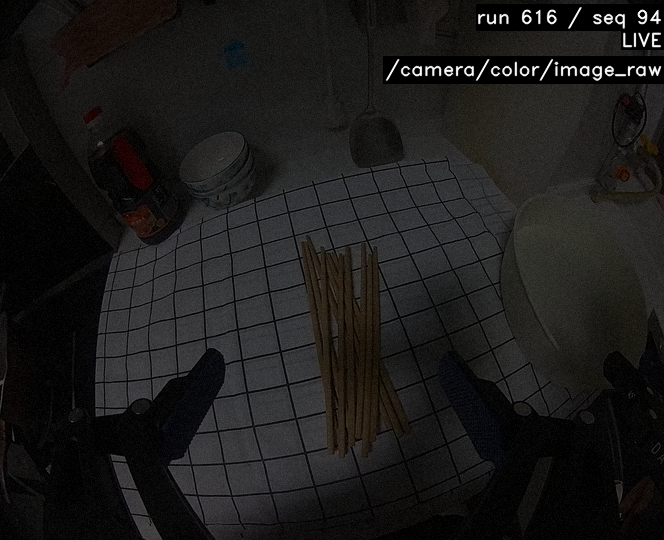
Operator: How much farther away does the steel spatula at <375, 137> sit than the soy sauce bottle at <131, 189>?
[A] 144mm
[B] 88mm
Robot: B
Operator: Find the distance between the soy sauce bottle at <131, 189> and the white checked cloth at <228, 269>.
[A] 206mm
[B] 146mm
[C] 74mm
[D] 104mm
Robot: A
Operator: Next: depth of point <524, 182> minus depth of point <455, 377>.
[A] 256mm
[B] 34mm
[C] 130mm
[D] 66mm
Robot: A
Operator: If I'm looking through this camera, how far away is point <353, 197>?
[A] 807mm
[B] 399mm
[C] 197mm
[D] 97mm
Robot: B
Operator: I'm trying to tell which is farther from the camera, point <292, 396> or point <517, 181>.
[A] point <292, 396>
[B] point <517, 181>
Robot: B
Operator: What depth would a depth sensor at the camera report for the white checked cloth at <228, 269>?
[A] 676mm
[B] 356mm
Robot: B
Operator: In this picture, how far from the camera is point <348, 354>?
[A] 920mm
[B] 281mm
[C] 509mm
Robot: B
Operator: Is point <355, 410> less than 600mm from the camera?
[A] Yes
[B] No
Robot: A
